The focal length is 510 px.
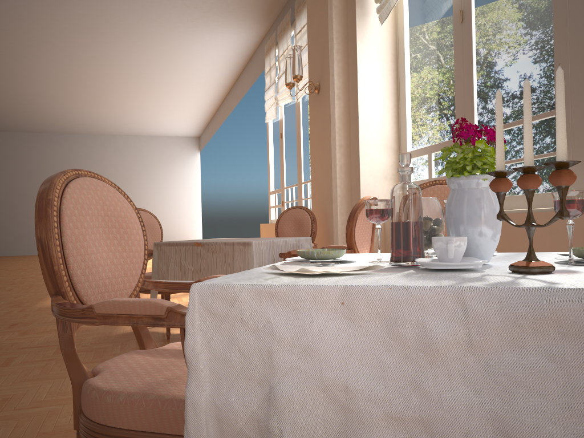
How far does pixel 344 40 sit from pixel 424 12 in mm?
697

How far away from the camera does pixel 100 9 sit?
742 cm

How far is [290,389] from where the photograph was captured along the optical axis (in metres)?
0.74

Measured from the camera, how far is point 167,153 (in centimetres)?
1776

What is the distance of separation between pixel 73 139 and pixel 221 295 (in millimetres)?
17874

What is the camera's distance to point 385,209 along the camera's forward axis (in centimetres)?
106

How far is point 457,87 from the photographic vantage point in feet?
10.9

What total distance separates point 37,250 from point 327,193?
10.6ft

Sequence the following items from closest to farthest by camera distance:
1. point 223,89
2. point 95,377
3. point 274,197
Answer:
point 95,377
point 274,197
point 223,89

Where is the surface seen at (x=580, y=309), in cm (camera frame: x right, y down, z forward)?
(36, 11, 63)

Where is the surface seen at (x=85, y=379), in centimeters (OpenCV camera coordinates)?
(-48, 36, 117)

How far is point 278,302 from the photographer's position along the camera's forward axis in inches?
30.0

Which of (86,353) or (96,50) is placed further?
(96,50)

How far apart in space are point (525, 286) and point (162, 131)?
17163mm

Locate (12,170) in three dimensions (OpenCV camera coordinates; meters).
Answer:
(-9.02, -1.77, 16.34)

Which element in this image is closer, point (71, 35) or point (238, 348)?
point (238, 348)

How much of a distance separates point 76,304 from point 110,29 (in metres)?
8.22

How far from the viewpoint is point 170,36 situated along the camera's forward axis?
852 centimetres

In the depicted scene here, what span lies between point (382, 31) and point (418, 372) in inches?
150

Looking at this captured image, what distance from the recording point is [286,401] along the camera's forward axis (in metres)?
0.74

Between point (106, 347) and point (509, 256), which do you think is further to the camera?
point (106, 347)

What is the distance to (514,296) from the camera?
662 millimetres

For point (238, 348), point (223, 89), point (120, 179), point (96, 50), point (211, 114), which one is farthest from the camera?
point (120, 179)
